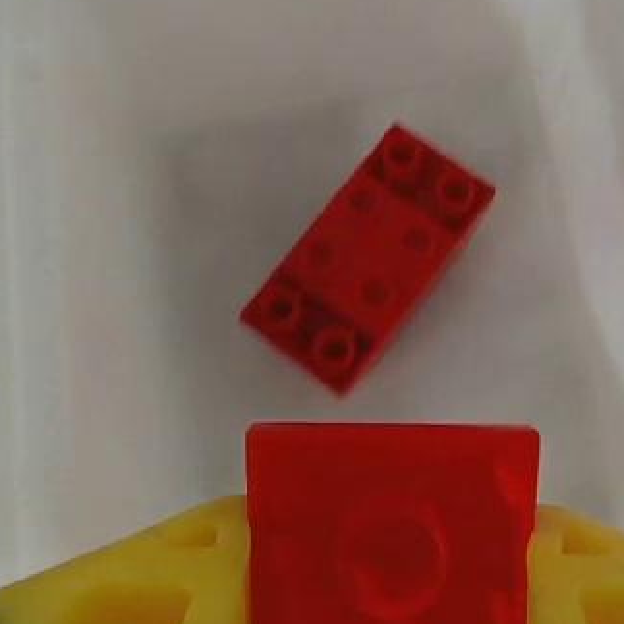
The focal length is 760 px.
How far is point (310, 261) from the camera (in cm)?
18.0
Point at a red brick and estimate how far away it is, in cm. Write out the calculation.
Location: (393, 557)
Endpoints: (250, 567), (526, 567)
Apparent span = 526 - 250 = 276 px
Actual span ~ 2.7 cm
Depth = focal length * actual span / apparent span = 760 * 2.7 / 276 = 7.4 cm
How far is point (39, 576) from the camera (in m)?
0.072
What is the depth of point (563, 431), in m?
0.190
